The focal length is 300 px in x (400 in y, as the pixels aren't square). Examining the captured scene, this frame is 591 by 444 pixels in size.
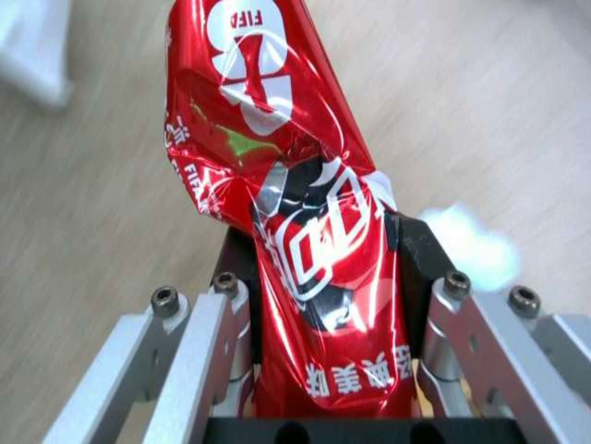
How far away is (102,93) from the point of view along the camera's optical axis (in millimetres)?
439

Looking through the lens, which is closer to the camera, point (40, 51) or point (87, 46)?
point (40, 51)

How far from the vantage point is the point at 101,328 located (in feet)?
0.904

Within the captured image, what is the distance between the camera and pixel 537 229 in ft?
1.484

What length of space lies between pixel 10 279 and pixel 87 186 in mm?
103

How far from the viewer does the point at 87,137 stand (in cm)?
39.2

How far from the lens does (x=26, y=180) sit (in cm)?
34.4

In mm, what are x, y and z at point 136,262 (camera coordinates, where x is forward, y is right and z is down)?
(316, -170, 33)

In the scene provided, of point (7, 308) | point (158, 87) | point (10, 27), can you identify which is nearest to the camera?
point (7, 308)

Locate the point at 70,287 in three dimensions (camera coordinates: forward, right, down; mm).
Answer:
(291, -222, 49)

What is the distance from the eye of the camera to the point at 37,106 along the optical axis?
1.322ft

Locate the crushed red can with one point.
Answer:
(295, 247)

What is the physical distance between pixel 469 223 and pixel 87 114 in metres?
0.556

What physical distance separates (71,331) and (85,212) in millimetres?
111

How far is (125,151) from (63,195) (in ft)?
0.264

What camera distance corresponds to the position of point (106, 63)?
47.4 centimetres

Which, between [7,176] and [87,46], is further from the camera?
[87,46]

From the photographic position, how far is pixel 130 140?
40.3 cm
